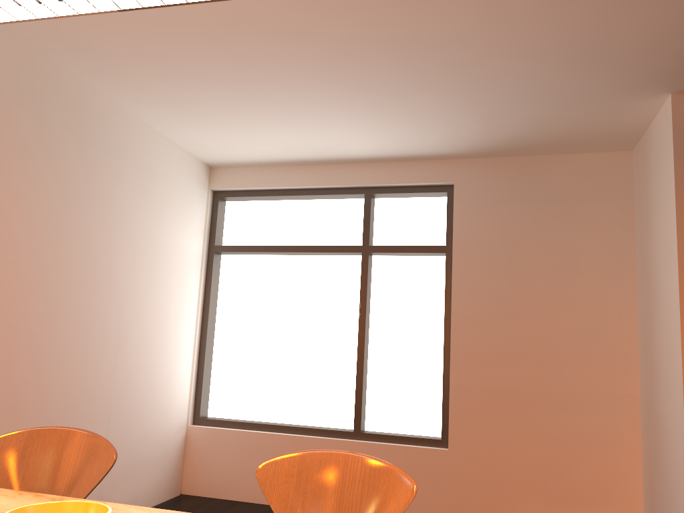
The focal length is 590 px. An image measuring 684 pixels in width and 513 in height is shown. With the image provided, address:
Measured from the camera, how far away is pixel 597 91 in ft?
12.2

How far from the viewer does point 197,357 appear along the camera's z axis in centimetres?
547

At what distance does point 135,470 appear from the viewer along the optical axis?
4550 mm

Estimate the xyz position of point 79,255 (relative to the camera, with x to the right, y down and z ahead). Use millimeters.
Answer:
(-1729, -7, 3907)

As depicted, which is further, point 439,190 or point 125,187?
point 439,190

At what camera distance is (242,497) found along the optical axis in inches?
200

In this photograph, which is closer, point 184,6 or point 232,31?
point 184,6

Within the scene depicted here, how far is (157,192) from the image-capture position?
15.8 ft

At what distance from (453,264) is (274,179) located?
1.84 meters

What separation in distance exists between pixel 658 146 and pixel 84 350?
407 centimetres

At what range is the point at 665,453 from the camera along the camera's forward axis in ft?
12.2

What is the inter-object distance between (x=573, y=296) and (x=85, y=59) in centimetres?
385

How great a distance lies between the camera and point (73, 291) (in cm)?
385

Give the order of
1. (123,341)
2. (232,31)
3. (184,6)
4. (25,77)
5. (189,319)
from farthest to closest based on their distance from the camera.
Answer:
1. (189,319)
2. (123,341)
3. (25,77)
4. (232,31)
5. (184,6)

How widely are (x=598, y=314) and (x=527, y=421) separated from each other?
0.99m

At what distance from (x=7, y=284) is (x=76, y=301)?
1.93 feet

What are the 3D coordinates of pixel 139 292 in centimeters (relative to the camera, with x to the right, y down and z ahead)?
(-156, 28, 458)

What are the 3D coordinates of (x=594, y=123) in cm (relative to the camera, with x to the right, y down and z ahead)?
(179, -94, 420)

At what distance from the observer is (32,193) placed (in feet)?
11.5

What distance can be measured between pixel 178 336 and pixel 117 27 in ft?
8.93

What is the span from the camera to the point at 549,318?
4656 mm

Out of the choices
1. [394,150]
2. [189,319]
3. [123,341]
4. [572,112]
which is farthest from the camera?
[189,319]

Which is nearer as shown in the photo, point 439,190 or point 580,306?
point 580,306
